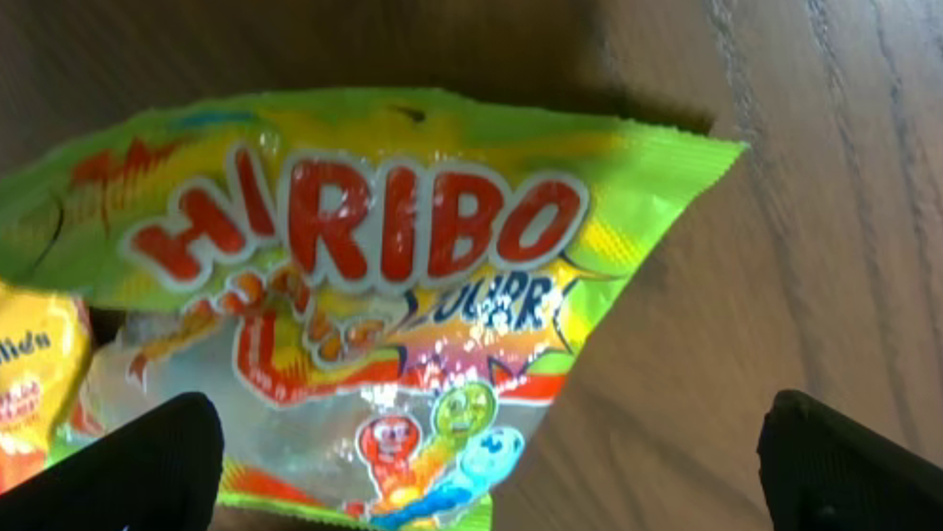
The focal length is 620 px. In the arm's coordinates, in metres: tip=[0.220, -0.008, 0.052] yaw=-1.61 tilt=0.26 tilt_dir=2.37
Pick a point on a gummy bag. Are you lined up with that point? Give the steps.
Gummy bag: at (381, 242)
Going straight down, the gripper lands at: (524, 243)
Gap right in the picture ≈ -0.027 m
Gap up in the picture ≈ 0.007 m
Picture right, in the arm's axes = (cos(yaw), sin(yaw)) = (cos(-1.61), sin(-1.61)) = (-0.039, -0.999)
Picture up, in the arm's axes = (-sin(yaw), cos(yaw)) = (0.999, -0.039)
Move = gap right × picture right + gap up × picture up = -0.027 × (-0.039, -0.999) + 0.007 × (0.999, -0.039) = (0.008, 0.027) m
Goal = tip + move = (0.220, -0.008) + (0.008, 0.027) = (0.228, 0.019) m
Distance to move = √(0.008² + 0.027²) = 0.028 m
Lined up (within 0.02 m)? 0.028 ≥ 0.02, so no
